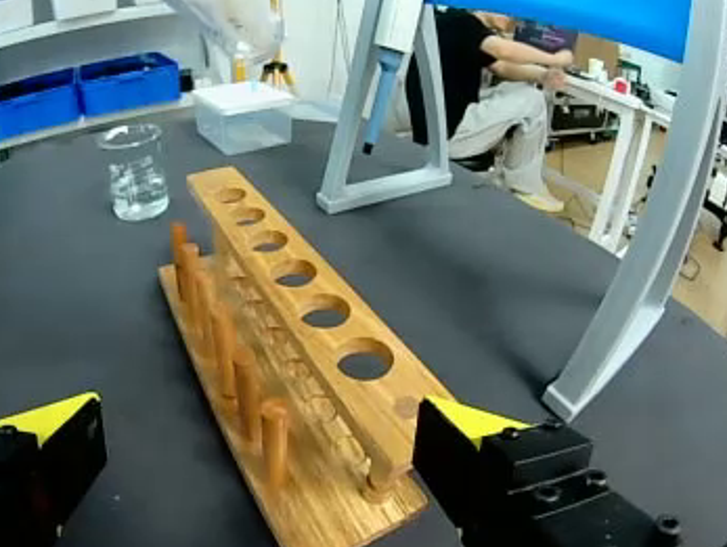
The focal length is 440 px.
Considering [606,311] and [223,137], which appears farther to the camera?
[223,137]

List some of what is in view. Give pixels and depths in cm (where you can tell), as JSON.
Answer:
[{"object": "rack", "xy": [296, 346], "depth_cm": 17.2}, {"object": "clear tip box", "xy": [250, 114]}, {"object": "glass beaker", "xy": [133, 168]}]

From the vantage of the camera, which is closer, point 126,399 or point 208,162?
point 126,399

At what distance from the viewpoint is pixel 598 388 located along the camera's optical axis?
0.261 meters

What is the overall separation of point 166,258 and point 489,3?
1.061 feet

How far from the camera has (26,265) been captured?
0.314 meters

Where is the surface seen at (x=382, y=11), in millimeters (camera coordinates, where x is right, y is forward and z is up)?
(24, 297, 197)

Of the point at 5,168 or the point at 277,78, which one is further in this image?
the point at 277,78

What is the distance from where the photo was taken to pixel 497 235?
415 mm

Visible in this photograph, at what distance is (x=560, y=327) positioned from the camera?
1.028 ft

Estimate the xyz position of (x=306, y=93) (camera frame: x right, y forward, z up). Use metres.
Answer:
(-0.313, 2.525, 1.095)

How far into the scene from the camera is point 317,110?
0.605 metres

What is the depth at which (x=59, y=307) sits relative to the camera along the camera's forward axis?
10.99 inches

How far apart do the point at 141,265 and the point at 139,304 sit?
0.054 m

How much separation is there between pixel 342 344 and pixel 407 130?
2924mm

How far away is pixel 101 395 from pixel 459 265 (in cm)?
28.9

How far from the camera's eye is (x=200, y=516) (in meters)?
0.179

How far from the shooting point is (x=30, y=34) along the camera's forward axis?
1.107 m
